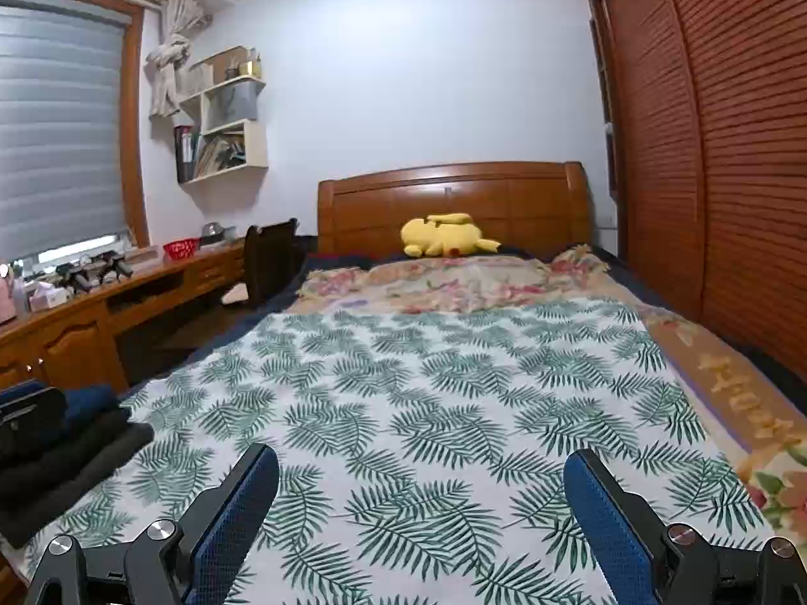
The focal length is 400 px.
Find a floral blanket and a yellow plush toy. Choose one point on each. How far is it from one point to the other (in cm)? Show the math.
Floral blanket: at (419, 595), depth ~ 31.6 cm
Yellow plush toy: at (440, 233), depth ~ 178.7 cm
Gap across the image ~ 73.4 cm
Depth gap = 178.7 - 31.6 = 147.1 cm
Total distance = sqrt(gap across the image**2 + depth gap**2) = sqrt(73.4**2 + 147.1**2) = 164.4 cm
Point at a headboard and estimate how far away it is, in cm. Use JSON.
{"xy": [534, 207], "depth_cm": 186.9}
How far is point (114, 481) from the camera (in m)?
0.46
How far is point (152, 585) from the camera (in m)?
0.05
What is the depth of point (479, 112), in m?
1.84
